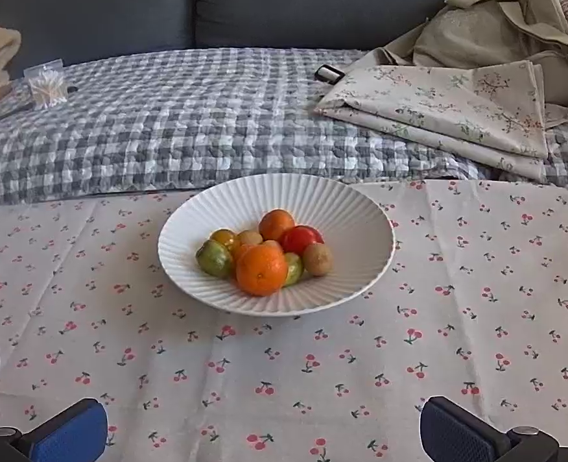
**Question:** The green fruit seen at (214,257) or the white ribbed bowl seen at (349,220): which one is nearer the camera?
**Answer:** The green fruit.

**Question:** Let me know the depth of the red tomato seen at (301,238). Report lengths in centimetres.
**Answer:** 44.4 centimeters.

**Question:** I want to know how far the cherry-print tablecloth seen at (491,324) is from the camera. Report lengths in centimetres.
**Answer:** 38.4 centimeters.

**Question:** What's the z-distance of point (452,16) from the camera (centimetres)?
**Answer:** 80.2 centimeters.

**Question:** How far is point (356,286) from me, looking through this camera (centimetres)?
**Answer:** 38.7 centimeters.

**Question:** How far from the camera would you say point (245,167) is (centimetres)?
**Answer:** 58.6 centimeters.

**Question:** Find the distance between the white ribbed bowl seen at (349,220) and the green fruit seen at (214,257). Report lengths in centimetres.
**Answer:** 14.4 centimeters.

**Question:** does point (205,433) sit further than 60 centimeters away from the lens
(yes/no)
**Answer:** No.

